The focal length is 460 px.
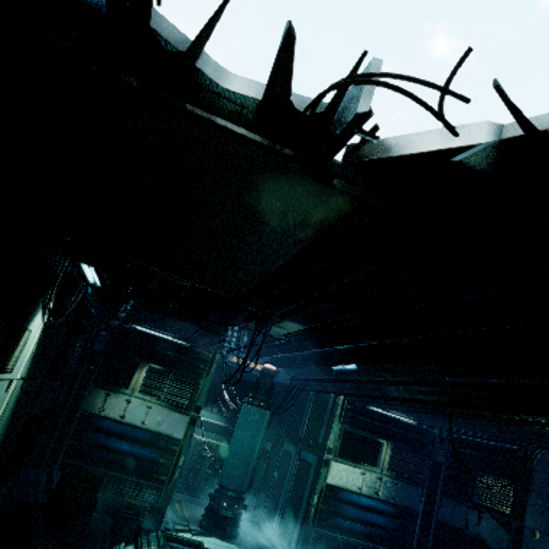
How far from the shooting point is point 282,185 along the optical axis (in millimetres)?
2569

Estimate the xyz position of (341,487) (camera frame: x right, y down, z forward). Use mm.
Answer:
(1826, 5781, 12659)

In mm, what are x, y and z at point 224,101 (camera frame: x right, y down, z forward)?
(-264, -915, 2434)

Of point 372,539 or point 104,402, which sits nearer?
point 104,402

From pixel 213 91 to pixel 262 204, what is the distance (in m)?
0.75

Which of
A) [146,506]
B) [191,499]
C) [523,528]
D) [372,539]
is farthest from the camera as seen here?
[191,499]

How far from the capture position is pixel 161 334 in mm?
12018

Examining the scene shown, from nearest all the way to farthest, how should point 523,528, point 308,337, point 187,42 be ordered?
point 187,42
point 308,337
point 523,528

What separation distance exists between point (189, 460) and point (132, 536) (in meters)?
4.70

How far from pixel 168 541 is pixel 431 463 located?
7.29 metres

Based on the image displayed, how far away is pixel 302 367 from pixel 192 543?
5.24 m

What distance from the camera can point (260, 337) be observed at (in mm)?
7790

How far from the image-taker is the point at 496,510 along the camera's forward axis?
36.0 feet

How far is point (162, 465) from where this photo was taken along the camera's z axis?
11.8 m

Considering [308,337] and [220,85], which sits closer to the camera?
[220,85]

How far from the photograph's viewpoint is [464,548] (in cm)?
1175

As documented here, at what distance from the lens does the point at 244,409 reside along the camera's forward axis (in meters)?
14.4

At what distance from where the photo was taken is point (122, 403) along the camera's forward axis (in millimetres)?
11597

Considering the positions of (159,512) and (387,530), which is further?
(387,530)

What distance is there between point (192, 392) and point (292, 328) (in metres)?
6.73

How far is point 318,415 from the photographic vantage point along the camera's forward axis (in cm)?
1406

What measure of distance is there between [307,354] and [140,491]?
5.28 m

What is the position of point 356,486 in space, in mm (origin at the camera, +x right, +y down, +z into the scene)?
(2241, 5799, 12776)
